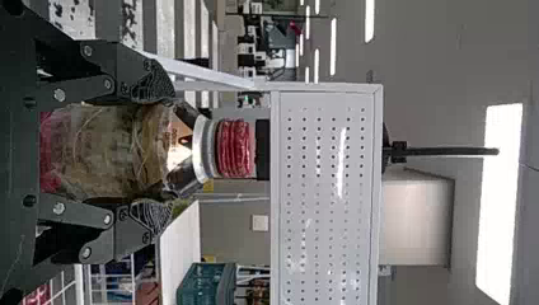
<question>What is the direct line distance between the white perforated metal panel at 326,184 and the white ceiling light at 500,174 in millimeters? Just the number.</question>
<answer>1713</answer>
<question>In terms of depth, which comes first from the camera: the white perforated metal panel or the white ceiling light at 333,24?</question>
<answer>white perforated metal panel</answer>
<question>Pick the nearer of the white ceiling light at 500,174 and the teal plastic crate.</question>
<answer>teal plastic crate</answer>
